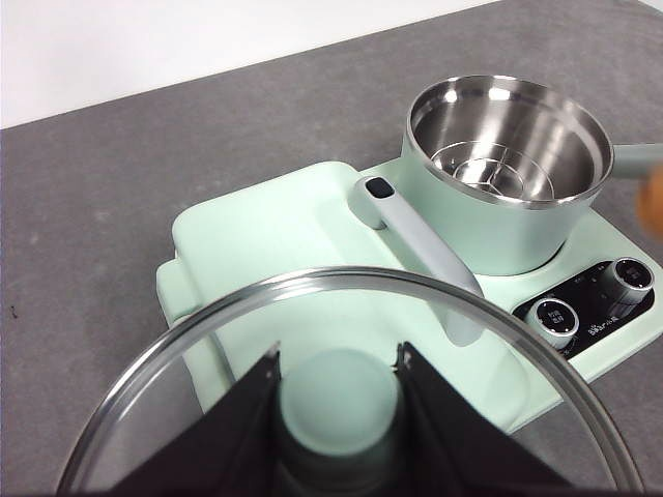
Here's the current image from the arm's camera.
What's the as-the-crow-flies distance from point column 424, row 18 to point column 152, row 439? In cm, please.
78.8cm
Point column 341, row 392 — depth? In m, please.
0.100m
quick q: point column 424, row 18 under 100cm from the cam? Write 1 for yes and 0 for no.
1
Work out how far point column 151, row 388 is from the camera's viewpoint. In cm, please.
15.8cm
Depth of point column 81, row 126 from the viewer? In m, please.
0.574m
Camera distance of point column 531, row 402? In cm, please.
30.2cm
